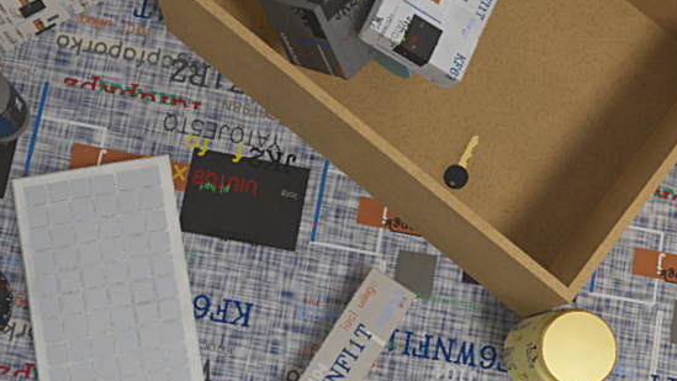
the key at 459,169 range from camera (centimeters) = 103.3
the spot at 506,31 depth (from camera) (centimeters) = 106.0
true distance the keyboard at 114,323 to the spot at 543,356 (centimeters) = 35.5
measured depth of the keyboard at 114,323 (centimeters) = 98.7
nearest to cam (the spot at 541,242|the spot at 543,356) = spot at 543,356
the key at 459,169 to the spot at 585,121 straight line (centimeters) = 12.5
